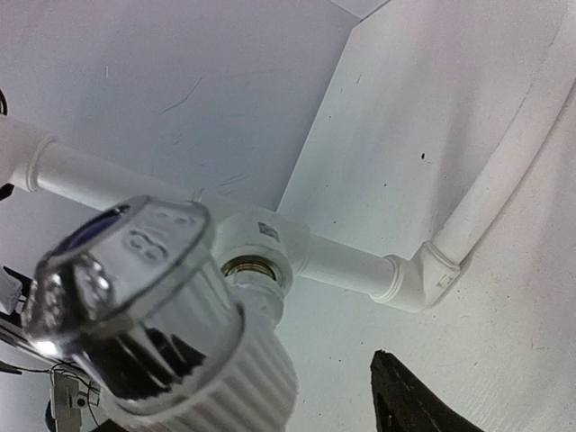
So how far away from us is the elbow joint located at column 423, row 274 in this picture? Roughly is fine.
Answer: 19 centimeters
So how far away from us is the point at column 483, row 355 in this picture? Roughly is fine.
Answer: 15 centimeters
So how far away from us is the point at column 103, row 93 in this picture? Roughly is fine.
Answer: 54 centimeters
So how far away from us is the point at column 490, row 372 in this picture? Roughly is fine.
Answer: 14 centimeters
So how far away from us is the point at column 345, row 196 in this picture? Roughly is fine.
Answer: 39 centimeters
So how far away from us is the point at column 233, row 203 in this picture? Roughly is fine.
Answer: 15 centimeters
